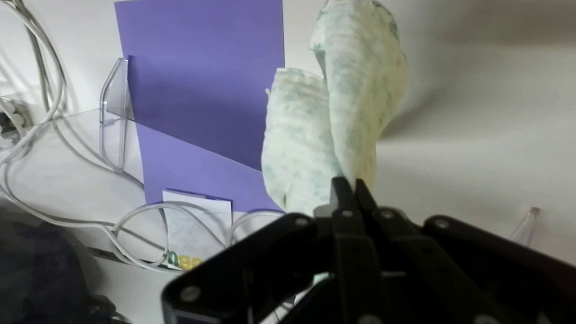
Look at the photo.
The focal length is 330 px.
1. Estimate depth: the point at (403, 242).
4.0 in from the camera.
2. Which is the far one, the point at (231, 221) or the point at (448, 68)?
My answer is the point at (231, 221).
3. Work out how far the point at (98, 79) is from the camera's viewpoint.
Maybe 21.2 in.
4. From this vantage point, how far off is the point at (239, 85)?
The point at (239, 85) sits about 18.9 in away.
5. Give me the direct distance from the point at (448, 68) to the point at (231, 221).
My estimate is 15.5 in.
